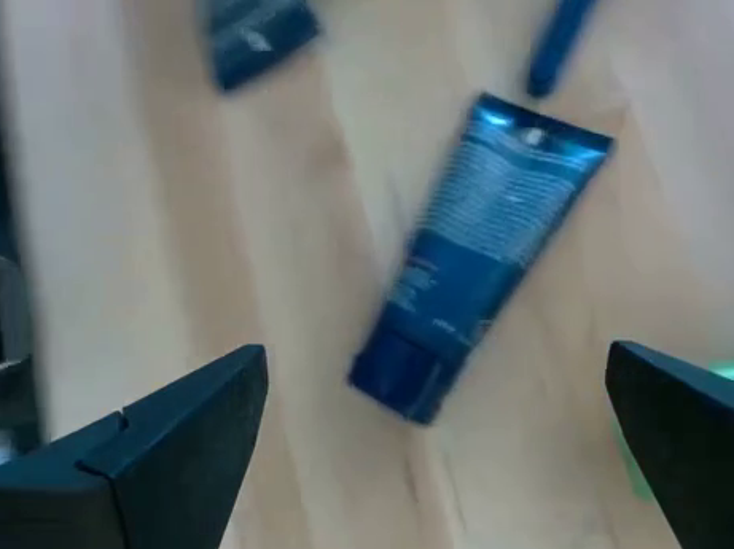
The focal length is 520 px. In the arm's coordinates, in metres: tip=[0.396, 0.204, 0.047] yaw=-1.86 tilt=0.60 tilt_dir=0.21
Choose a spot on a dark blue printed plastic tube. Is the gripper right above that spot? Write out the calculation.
Dark blue printed plastic tube: at (524, 161)
Going straight down, the gripper lands at: (490, 371)
Error right in the picture ≈ 0.014 m
Error up in the picture ≈ 0.062 m
Picture right, in the arm's axes = (cos(yaw), sin(yaw)) = (cos(-1.86), sin(-1.86)) = (-0.285, -0.958)
Picture up, in the arm's axes = (-sin(yaw), cos(yaw)) = (0.958, -0.285)
Move = error right × picture right + error up × picture up = 0.014 × (-0.285, -0.958) + 0.062 × (0.958, -0.285) = (0.055, -0.031) m
Target = tip + move = (0.396, 0.204) + (0.055, -0.031) = (0.451, 0.173) m
Distance to move = √(0.055² + (-0.031)²) = 0.063 m
Lined up (within 0.02 m)? 0.063 ≥ 0.02, so no
